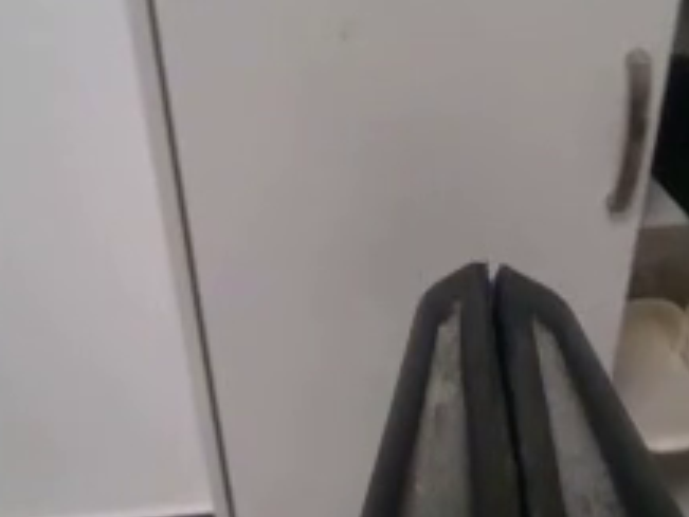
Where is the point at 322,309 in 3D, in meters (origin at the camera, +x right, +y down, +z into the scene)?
(-0.011, 0.026, 0.527)

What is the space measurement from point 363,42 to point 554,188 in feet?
0.404

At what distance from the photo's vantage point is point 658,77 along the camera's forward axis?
18.70 inches

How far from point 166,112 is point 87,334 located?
437mm

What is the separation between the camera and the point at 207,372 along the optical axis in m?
0.535

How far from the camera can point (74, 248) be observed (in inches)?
31.46

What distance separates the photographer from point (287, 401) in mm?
561

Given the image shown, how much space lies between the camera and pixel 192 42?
0.436 meters

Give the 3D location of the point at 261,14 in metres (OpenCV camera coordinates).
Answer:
(-0.033, -0.098, 0.433)

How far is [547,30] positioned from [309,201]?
0.430 feet

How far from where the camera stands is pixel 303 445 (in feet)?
1.915

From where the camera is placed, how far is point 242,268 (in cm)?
50.5

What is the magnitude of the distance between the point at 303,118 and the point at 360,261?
8.4cm

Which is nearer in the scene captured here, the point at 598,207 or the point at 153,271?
the point at 598,207

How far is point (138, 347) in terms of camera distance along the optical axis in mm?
859

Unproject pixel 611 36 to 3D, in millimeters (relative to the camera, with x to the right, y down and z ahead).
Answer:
(117, -97, 458)

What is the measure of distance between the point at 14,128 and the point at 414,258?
35.4cm

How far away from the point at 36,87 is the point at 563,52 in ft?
1.311

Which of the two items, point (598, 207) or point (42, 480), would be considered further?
point (42, 480)

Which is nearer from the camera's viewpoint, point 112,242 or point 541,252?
point 541,252

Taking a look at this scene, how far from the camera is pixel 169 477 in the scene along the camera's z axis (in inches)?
37.56
